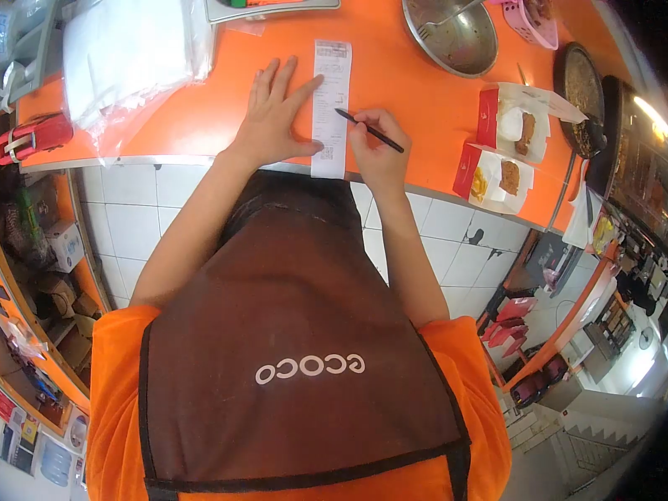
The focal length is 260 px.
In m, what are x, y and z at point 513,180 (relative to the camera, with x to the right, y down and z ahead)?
(0.417, -0.154, 0.466)

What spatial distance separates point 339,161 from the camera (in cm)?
41.4

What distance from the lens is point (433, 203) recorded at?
5.353 feet

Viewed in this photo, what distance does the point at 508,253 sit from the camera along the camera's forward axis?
219.8 cm

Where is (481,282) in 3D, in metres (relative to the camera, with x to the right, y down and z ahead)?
(1.466, 0.306, 2.227)

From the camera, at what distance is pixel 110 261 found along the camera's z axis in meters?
1.375

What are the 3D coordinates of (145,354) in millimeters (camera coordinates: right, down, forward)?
(-151, 87, 155)

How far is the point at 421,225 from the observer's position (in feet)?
5.499

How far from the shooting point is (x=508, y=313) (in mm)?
2548

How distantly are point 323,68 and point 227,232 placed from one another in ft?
0.953

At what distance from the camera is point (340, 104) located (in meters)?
0.366

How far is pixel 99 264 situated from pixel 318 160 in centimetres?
193.6

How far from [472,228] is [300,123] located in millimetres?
1896

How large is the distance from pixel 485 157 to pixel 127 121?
2.187ft

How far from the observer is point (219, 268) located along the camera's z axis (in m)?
0.236

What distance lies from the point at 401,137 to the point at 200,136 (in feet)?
1.582

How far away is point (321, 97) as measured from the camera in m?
0.353
